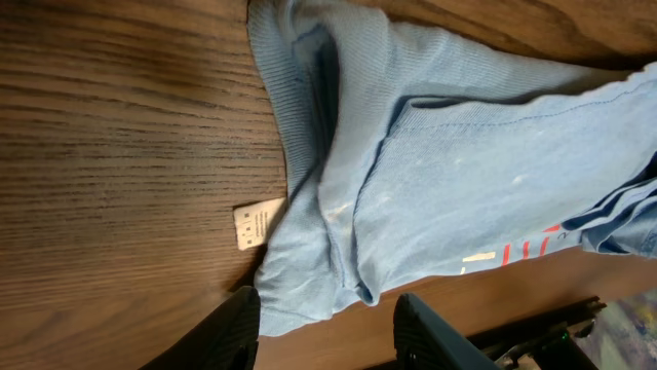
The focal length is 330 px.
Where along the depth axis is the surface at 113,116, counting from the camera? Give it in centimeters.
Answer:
10.0 cm
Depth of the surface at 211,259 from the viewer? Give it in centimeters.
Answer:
15.8 cm
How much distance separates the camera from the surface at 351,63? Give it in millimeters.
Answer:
80 mm
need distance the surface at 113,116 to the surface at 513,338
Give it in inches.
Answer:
21.4 in
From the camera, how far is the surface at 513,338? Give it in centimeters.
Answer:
46.7 cm
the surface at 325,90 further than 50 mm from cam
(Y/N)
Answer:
Y
